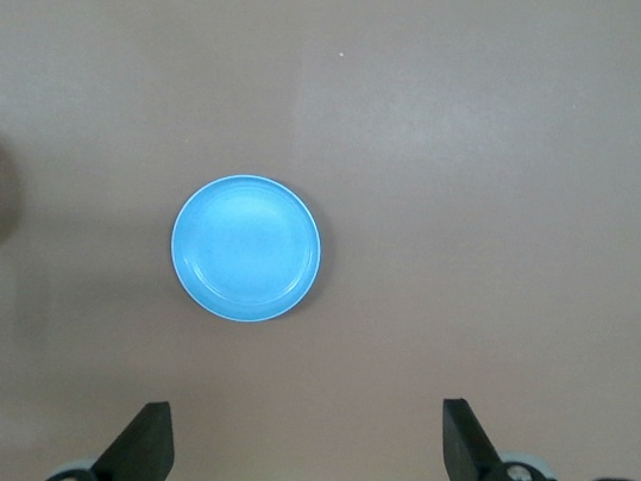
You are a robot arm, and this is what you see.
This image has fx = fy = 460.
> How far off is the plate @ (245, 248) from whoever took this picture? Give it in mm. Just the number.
632
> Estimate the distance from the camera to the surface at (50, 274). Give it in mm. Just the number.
660
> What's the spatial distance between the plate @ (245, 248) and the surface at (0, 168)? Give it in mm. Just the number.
351
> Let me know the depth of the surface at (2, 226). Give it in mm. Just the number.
652
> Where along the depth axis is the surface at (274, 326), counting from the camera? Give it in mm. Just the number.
658
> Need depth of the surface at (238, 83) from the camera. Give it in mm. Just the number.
606
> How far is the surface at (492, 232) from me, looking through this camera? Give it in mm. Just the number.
624
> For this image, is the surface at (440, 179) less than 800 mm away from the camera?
Yes
